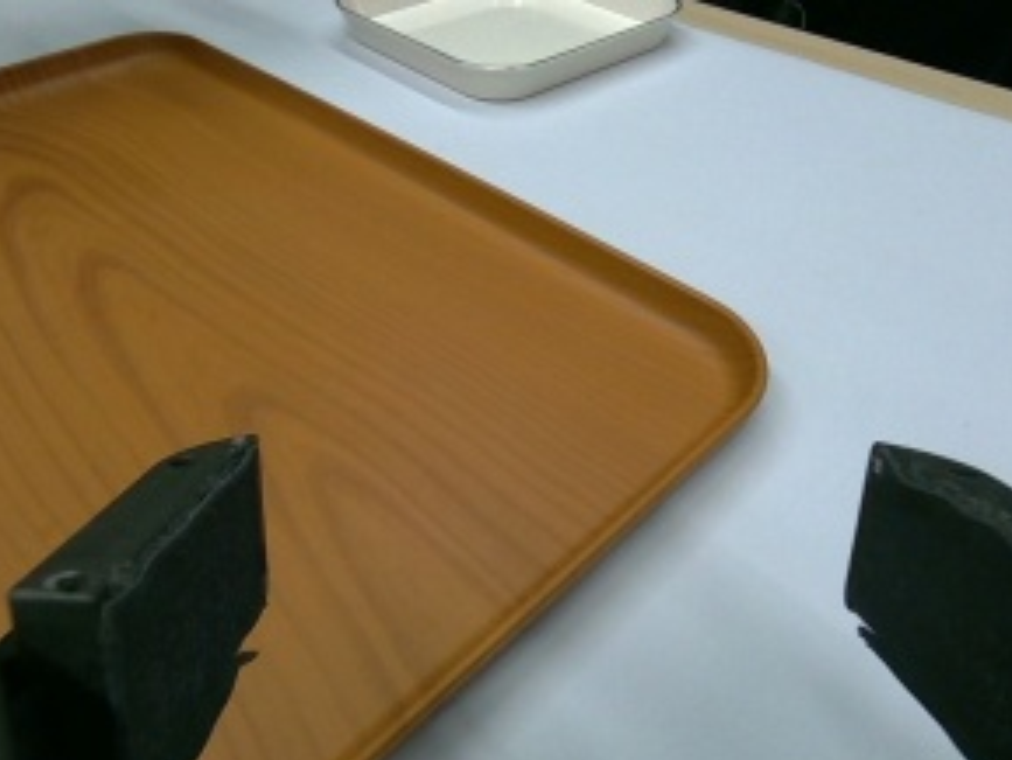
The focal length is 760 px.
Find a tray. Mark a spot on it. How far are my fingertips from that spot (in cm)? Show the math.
Where the fingertips would meet: pixel (542, 464), depth: about 11.2 cm
Tray: pixel (502, 47), depth: about 41.0 cm
Forward = object depth - fingertip depth = 41.0 - 11.2 = 29.8 cm
Right of the fingertips: about 0.2 cm
Down from the fingertips: about -20.8 cm
Straight-line distance = sqrt(forward^2 + right^2 + down^2) = sqrt(29.8^2 + 0.2^2 + (-20.8)^2) = 36.3 cm
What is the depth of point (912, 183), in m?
0.309
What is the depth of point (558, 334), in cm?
24.2
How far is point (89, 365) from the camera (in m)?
0.234
